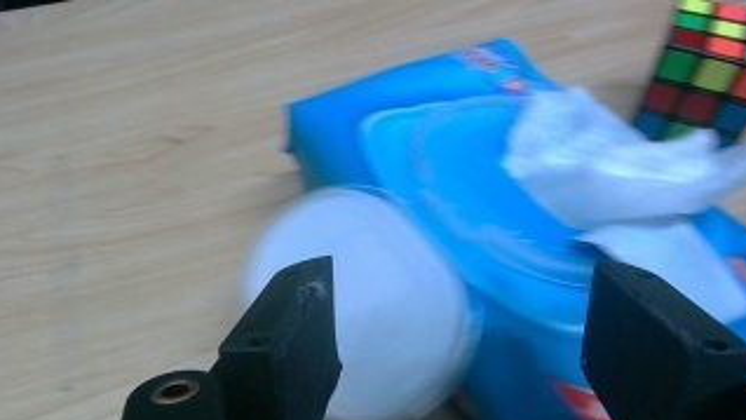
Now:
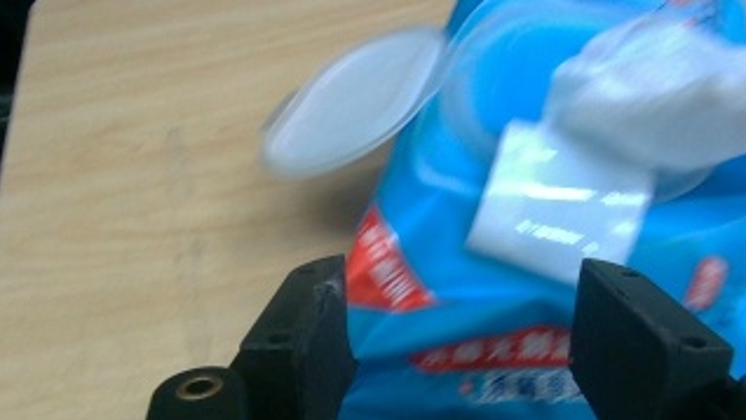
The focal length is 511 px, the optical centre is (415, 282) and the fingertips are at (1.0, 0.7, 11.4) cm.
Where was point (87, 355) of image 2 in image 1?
out of view
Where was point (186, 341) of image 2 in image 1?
[58, 343]
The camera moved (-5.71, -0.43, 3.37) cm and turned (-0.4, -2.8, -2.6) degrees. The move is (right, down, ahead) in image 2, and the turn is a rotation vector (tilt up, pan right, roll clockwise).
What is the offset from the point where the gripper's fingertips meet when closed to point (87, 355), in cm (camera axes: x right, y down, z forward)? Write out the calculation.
Match in image 1: out of view, so can't triangulate
Estimated depth ~ 18.4 cm
Right of the camera = (x - centre x) * depth / focal length = (87 - 415) * 18.4 / 511 = -11.8 cm
Down from the camera = (y - centre y) * depth / focal length = (355 - 282) * 18.4 / 511 = 2.6 cm
Offset = (right, down, depth) - fingertips = (-11.8, 2.6, 18.4) - (1.0, 0.7, 11.4) = (-12.8, 1.9, 7.0) cm
Between the fingers? no
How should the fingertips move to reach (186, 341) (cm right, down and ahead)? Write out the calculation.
Match in image 1: (58, 343)
Lens distortion: small
Without the rotation = (58, 343) rotated by (0.4, 2.8, 2.6) degrees = (92, 322)
Shift in x = 92 - 186 = -94 px
Pixels from centre = 92 - 415 = -323 px
Depth = (focal length * move right - pixels from centre * move ahead) / shift = (511 * (-5.71) - (-323) * 3.37) / (-94) = (-2917.81 - (-1088.51)) / (-94) = -1829.3 / (-94) = 19.5 cm
Right of the camera = (x - centre x) * depth / focal length = (186 - 415) * 19.5 / 511 = -8.7 cm
Down from the camera = (y - centre y) * depth / focal length = (341 - 282) * 19.5 / 511 = 2.3 cm
Offset = (right, down, depth) - fingertips = (-8.7, 2.3, 19.5) - (1.0, 0.7, 11.4) = (-9.7, 1.6, 8.1) cm
Between the fingers? no
